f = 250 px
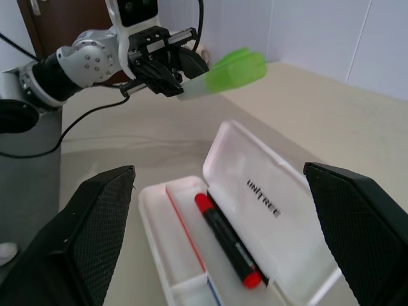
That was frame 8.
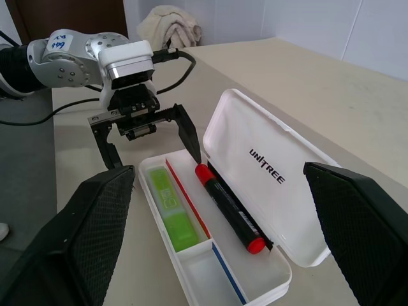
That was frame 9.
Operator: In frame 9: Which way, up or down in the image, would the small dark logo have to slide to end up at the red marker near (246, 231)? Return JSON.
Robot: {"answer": "down"}
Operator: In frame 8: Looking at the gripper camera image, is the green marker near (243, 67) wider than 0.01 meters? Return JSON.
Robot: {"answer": true}
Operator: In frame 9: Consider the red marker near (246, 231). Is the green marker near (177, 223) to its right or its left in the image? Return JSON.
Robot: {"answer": "left"}
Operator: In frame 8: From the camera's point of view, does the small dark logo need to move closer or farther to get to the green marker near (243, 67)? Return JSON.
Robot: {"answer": "closer"}
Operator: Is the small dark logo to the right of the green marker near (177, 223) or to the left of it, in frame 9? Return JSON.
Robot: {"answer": "right"}
